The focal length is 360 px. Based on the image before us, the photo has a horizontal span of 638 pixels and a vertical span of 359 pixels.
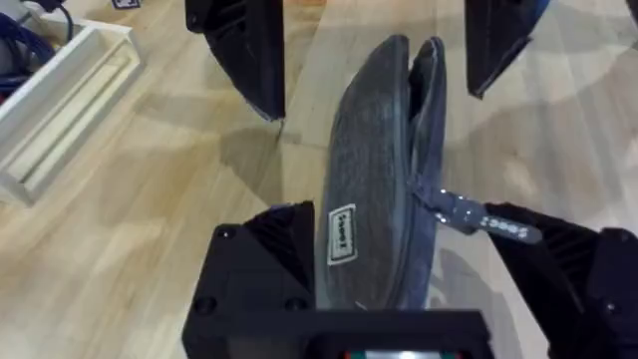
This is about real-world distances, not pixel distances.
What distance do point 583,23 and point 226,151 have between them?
0.46 metres

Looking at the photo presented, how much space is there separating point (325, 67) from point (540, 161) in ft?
0.73

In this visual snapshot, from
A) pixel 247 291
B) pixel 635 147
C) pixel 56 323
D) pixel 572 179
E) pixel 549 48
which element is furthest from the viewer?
pixel 549 48

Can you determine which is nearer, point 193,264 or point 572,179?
point 193,264

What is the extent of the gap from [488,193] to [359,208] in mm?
141

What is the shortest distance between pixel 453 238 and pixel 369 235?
10.7 cm

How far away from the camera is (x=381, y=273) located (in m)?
0.18

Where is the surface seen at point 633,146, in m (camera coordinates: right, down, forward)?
(0.289, -0.034, 0.330)

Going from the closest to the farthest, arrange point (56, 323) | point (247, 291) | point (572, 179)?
1. point (247, 291)
2. point (56, 323)
3. point (572, 179)

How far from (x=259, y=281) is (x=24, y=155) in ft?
0.95

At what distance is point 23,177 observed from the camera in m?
0.28

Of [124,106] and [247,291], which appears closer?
[247,291]

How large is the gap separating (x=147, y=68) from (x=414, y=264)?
1.119ft

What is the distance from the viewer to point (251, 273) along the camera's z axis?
0.380ft

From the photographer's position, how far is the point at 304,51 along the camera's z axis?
1.307 ft

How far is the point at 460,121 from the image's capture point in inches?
13.53

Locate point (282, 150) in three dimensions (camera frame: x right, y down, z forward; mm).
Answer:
(-29, -29, 318)

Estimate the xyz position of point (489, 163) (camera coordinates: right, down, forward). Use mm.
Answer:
(151, -18, 315)

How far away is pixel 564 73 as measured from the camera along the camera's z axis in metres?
0.39

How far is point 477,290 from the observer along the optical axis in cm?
25.0

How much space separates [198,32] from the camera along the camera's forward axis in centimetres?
19.0

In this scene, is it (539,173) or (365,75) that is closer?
(365,75)

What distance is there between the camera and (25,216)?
275mm
